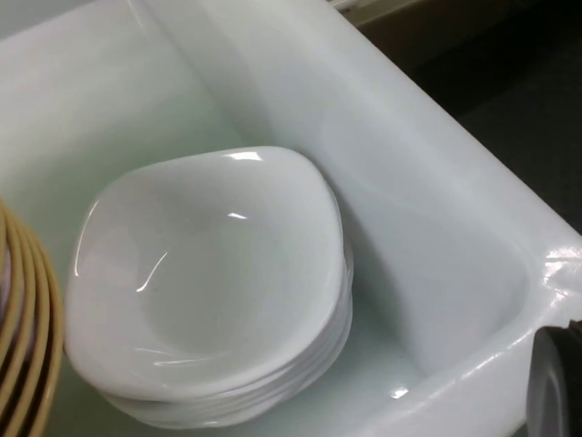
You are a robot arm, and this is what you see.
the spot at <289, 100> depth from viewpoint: 314 millimeters.
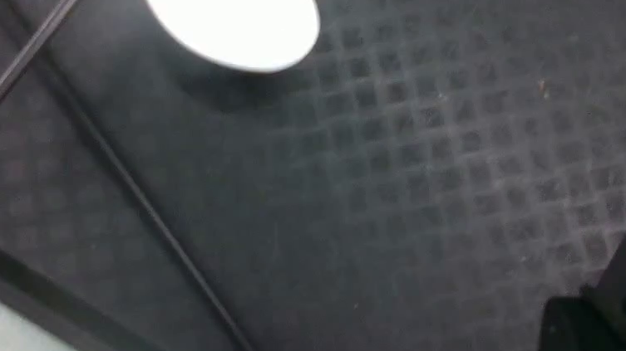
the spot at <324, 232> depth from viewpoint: 245 millimeters.
